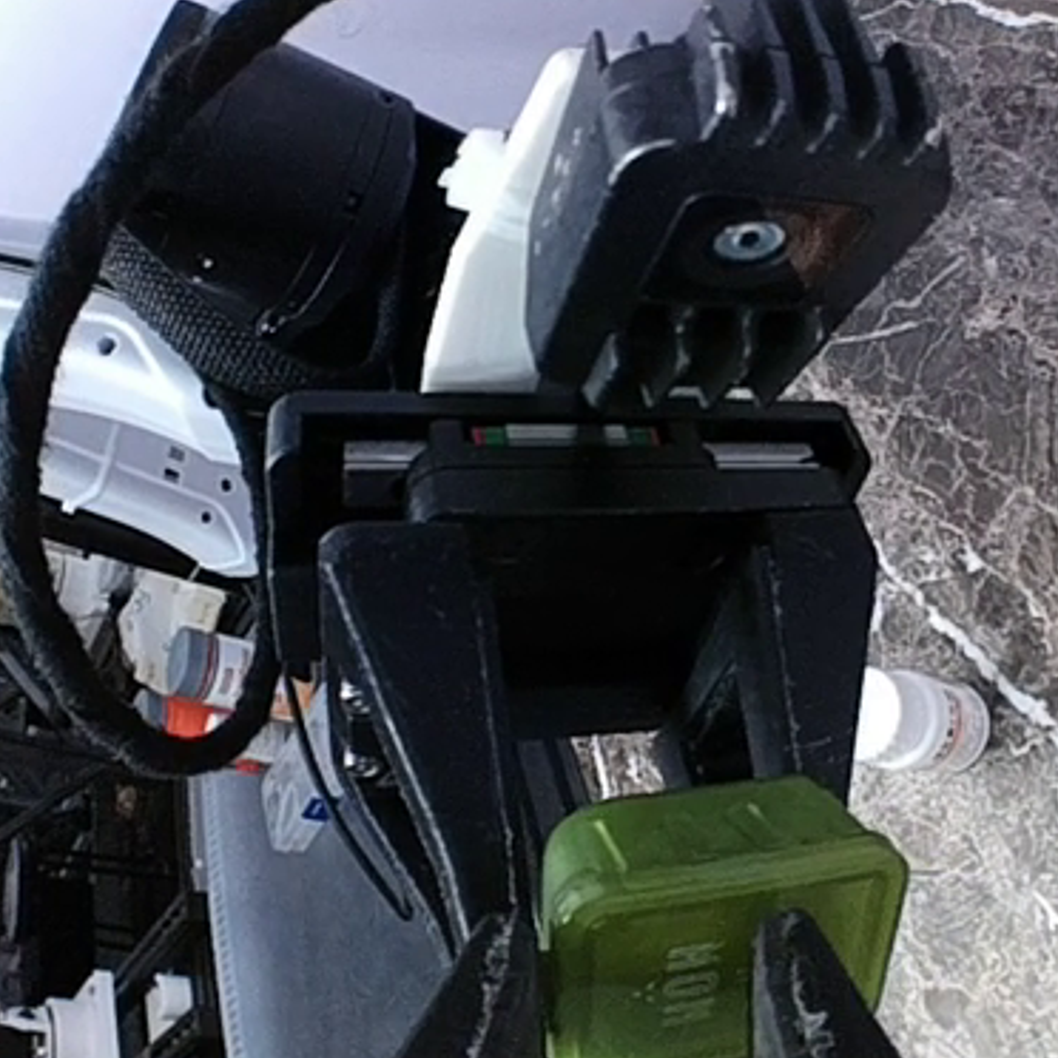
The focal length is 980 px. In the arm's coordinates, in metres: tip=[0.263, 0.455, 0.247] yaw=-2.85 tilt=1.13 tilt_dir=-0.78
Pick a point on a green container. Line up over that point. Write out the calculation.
Green container: pixel (658, 883)
Going straight down, the gripper lands at: (645, 954)
Offset right in the image ~ 0.005 m
Offset up in the image ~ 0.008 m
Image right, in the arm's axes = (cos(yaw), sin(yaw)) = (cos(-2.85), sin(-2.85)) = (-0.958, -0.287)
Image up, in the arm's axes = (-sin(yaw), cos(yaw)) = (0.287, -0.958)
Move = offset right * image right + offset up * image up = 0.005 * (-0.958, -0.287) + 0.008 * (0.287, -0.958) = (-0.002, -0.009) m
New position = tip + move = (0.263, 0.455) + (-0.002, -0.009) = (0.261, 0.446) m
Distance to move = sqrt((-0.002)**2 + (-0.009)**2) = 0.009 m
Lined up before the move (within 0.02 m)? 0.009 < 0.02, so yes
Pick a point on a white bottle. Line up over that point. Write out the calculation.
White bottle: pixel (917, 720)
Going straight down, the gripper lands at: (645, 954)
Offset right in the image ~ -0.070 m (measured parallel to the ground, though from here the point appears right of the landing spot)
Offset up in the image ~ 0.061 m
Image right, in the arm's axes = (cos(yaw), sin(yaw)) = (cos(-2.85), sin(-2.85)) = (-0.958, -0.287)
Image up, in the arm's axes = (-sin(yaw), cos(yaw)) = (0.287, -0.958)
Move = offset right * image right + offset up * image up = -0.070 * (-0.958, -0.287) + 0.061 * (0.287, -0.958) = (0.085, -0.038) m
New position = tip + move = (0.263, 0.455) + (0.085, -0.038) = (0.348, 0.417) m
Distance to move = sqrt(0.085**2 + (-0.038)**2) = 0.093 m
Lined up before the move (within 0.02 m)? 0.093 >= 0.02, so no
